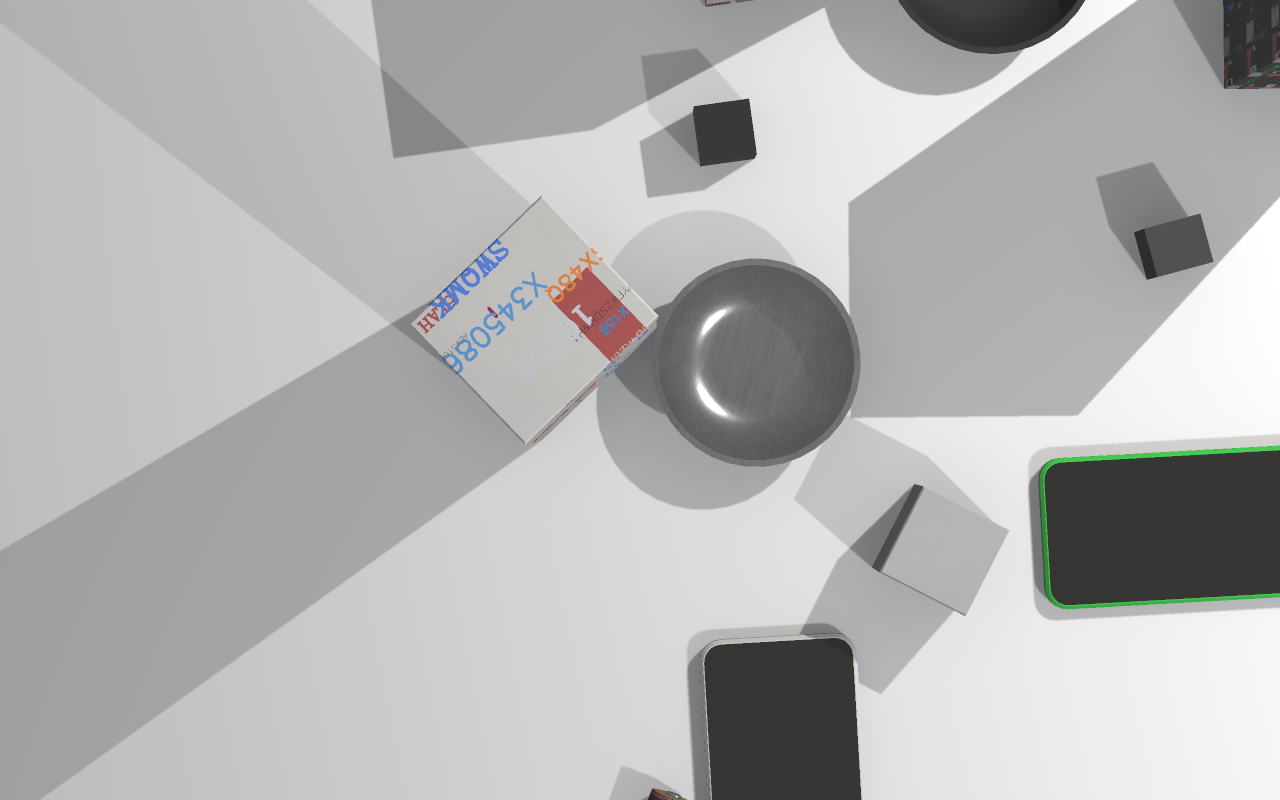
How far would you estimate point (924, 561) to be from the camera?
4.231 ft

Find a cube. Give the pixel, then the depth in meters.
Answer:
[940, 549], 1.290 meters

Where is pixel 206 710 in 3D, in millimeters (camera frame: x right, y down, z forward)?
(-202, 145, 1333)

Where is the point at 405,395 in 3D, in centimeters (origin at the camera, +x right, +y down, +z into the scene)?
(-10.9, -0.2, 133.4)

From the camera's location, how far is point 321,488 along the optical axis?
133.3 centimetres

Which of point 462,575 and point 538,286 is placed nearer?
point 538,286

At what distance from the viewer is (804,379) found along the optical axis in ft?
4.362

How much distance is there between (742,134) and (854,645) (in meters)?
0.242

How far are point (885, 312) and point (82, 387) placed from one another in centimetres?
37.6

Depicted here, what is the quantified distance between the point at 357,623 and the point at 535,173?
0.741ft

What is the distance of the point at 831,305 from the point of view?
131.0 cm

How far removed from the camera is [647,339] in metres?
1.334

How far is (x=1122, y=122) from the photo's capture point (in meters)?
1.334

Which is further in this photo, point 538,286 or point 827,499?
point 827,499

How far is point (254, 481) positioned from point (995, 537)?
1.128ft

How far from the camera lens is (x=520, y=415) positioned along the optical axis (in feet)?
3.724

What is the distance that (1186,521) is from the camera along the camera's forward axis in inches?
52.17
